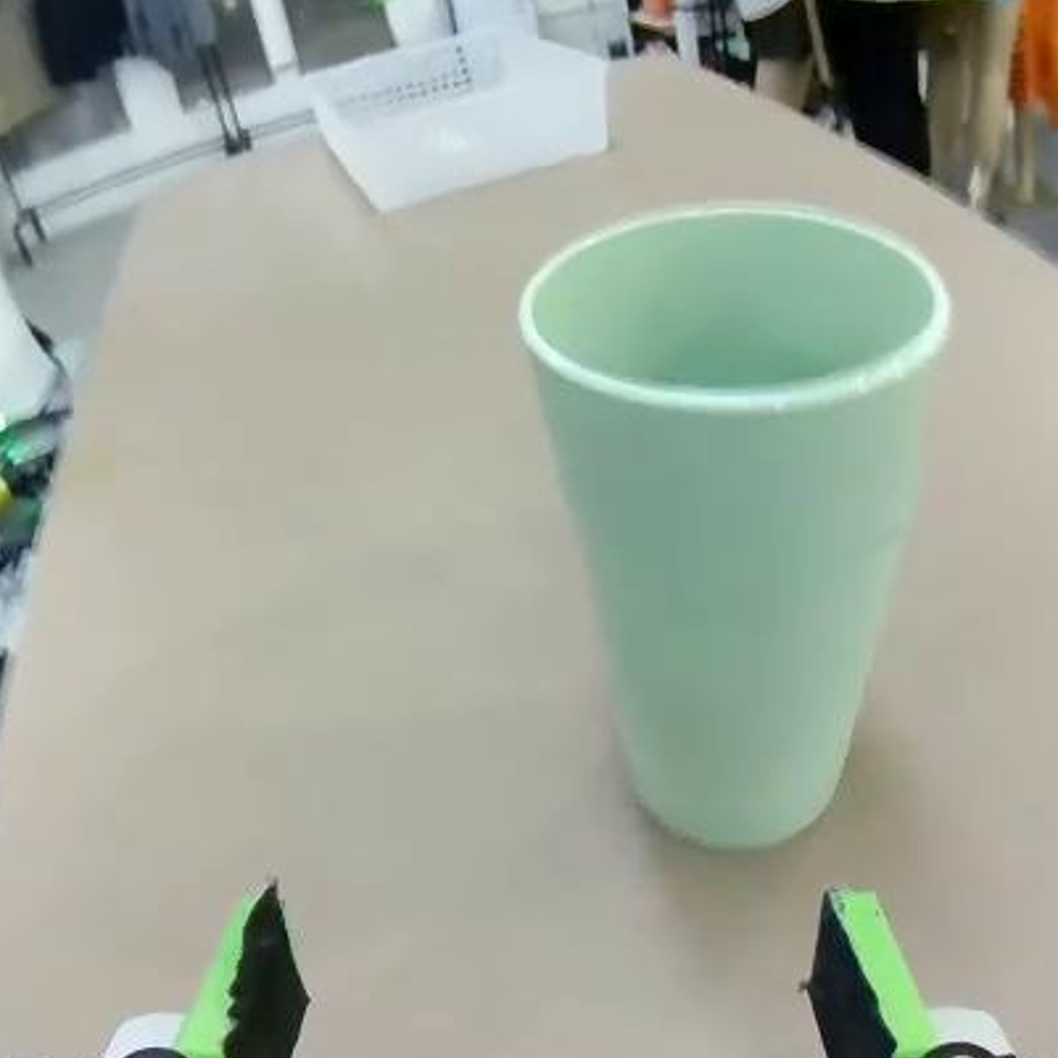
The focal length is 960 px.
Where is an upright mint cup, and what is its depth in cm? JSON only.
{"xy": [737, 536], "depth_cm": 17.4}
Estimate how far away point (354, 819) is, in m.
0.30
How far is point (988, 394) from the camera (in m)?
0.41
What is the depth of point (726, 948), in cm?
25.0
